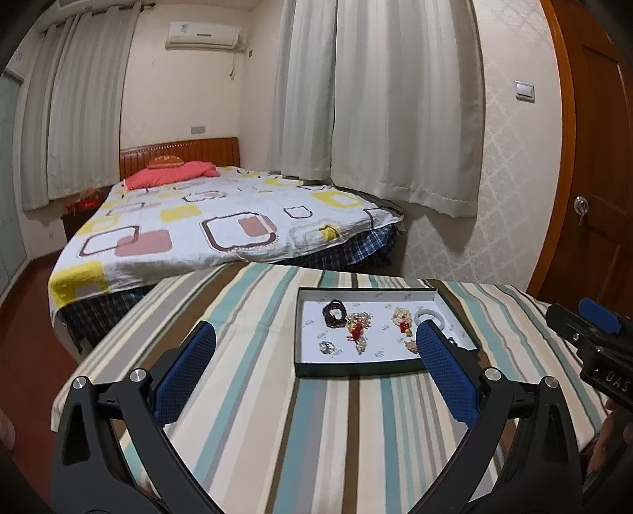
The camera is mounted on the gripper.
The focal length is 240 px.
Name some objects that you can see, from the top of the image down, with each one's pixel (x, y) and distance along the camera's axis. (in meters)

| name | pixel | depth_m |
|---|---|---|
| grey curtain | [303, 121] | 1.414 |
| grey curtain | [409, 124] | 0.935 |
| red pillow | [159, 162] | 1.775 |
| red pillow | [146, 178] | 1.640 |
| bed | [135, 240] | 0.623 |
| dark bead bracelet | [330, 321] | 0.452 |
| silver ring | [326, 347] | 0.397 |
| shallow rectangular box | [321, 350] | 0.390 |
| bed | [258, 437] | 0.238 |

